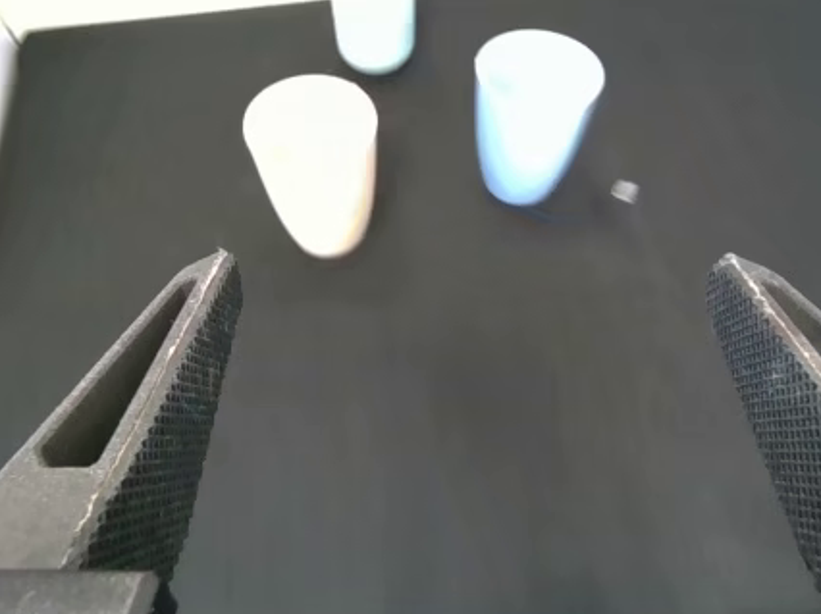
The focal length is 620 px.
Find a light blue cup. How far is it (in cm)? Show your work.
Pixel: (536, 68)
Edges: (538, 31), (542, 198)
Size in the image = sqrt((542 - 538)**2 + (198 - 31)**2) = 167 px
True size ~ 11.1 cm
Depth = focal length * true size / size in the image = 620 * 11.1 / 167 = 41.2 cm
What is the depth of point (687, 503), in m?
0.35
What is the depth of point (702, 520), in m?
0.34
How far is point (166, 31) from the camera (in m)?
0.59
